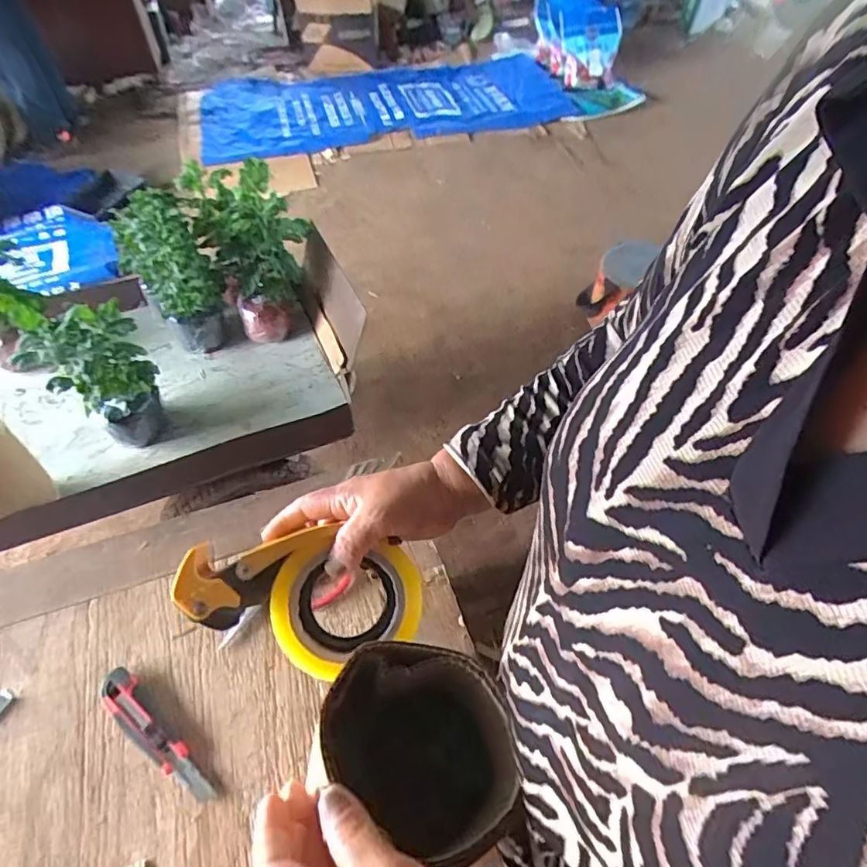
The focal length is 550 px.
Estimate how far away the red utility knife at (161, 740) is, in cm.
61.1
